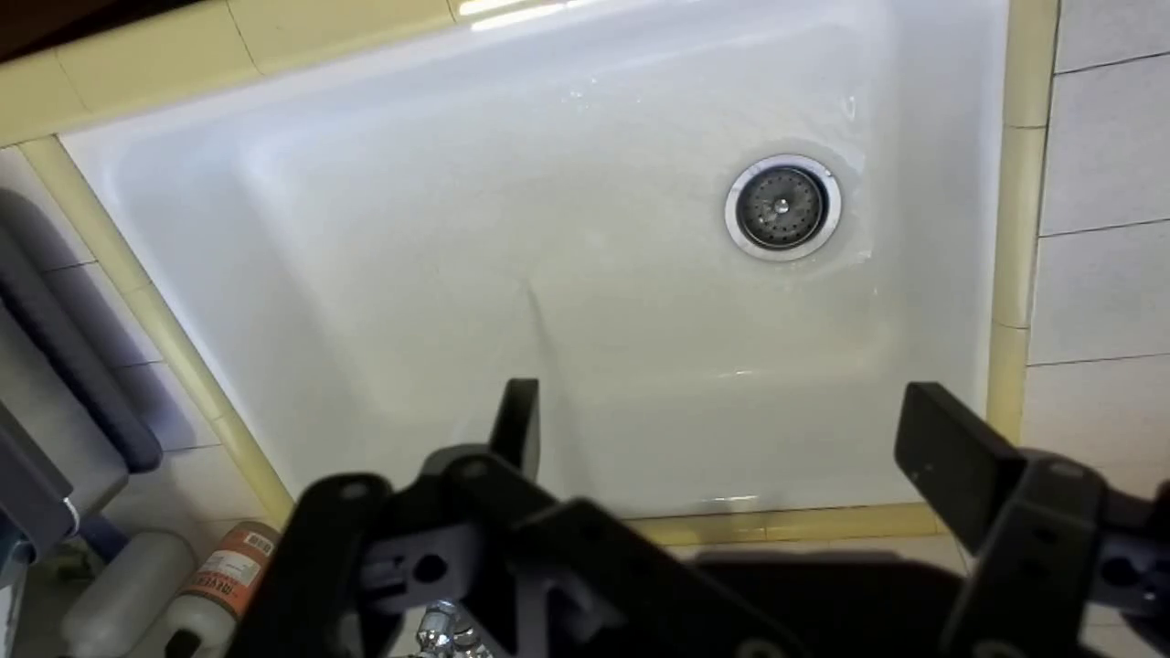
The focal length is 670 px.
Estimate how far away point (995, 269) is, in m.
0.498
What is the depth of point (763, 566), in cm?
9.5
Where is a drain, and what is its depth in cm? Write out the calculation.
Location: (781, 211)
Edges: (725, 208), (839, 208)
Span in the image = 839 − 725 = 114 px
Real span ≈ 10.8 cm
Depth = focal length × real span / span in the image = 670 × 10.8 / 114 = 63.5 cm
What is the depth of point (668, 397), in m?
0.780
